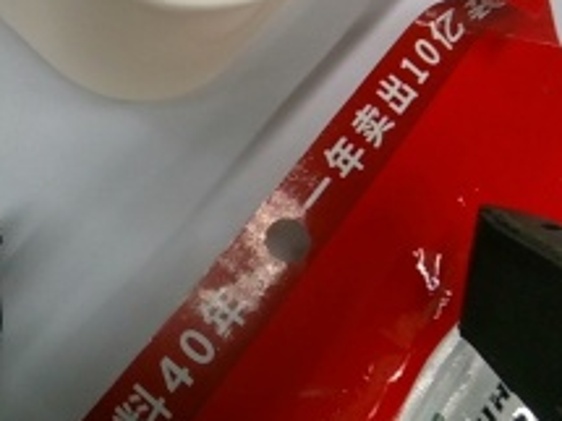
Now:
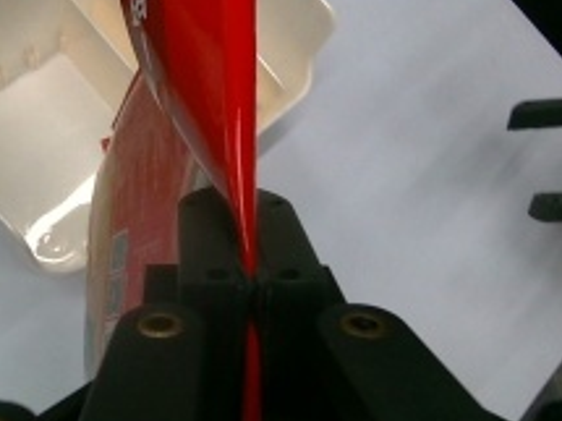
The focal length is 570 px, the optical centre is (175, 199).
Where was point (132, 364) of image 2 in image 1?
on the gripper
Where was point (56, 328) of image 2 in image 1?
[167, 249]
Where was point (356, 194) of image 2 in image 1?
out of view
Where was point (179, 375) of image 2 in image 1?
on the gripper
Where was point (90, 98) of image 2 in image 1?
out of view
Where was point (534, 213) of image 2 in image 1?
out of view
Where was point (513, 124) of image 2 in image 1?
out of view
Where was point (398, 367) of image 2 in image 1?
on the gripper
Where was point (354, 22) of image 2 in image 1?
out of view
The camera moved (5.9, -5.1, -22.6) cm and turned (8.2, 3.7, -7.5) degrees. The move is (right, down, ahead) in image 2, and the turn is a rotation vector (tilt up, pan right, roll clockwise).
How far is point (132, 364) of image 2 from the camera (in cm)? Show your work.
Match in image 1: it moves with the camera, so can't triangulate
Depth by eye ≈ 6.4 cm
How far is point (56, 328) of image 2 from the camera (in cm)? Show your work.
Match in image 1: (167, 249)
Lens distortion: small
With the camera's turn undone = (167, 249) rotated by (-8.2, -3.7, 7.5) degrees = (117, 329)
Disparity in x = 117 - 56 = 61 px
Pixels from centre = 117 - 175 = -58 px
Depth = (focal length · move right - pixels from centre · move ahead) / disparity = (570 · 5.9 - (-58) · (-22.6)) / 61 = (3363 - 1310.8) / 61 = 2052.2 / 61 = 33.6 cm
